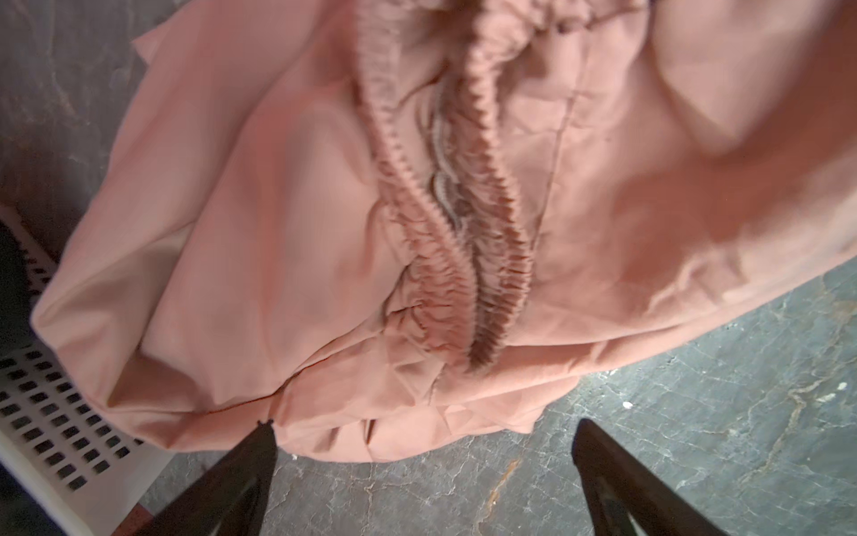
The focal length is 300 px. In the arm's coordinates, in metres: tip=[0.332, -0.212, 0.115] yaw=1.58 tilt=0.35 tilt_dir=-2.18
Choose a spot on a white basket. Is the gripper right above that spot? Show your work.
White basket: pixel (85, 470)
Going straight down, the gripper lands at: (454, 351)
Offset right in the picture ≈ -0.248 m
Offset up in the picture ≈ -0.106 m
Picture right, in the arm's axes = (cos(yaw), sin(yaw)) = (cos(1.58), sin(1.58)) = (-0.009, 1.000)
Picture up, in the arm's axes = (-sin(yaw), cos(yaw)) = (-1.000, -0.009)
Move = offset right × picture right + offset up × picture up = -0.248 × (-0.009, 1.000) + (-0.106) × (-1.000, -0.009) = (0.108, -0.247) m
Target = tip + move = (0.332, -0.212) + (0.108, -0.247) = (0.440, -0.459) m
Distance to move = √(0.108² + (-0.247)²) = 0.270 m
Lined up (within 0.02 m)? 0.270 ≥ 0.02, so no
